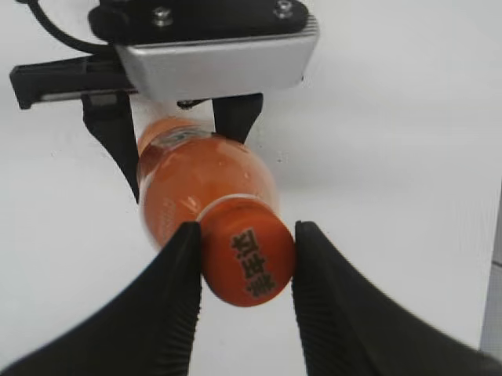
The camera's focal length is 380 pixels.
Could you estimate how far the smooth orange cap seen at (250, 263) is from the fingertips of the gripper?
Approximately 1.2 centimeters.

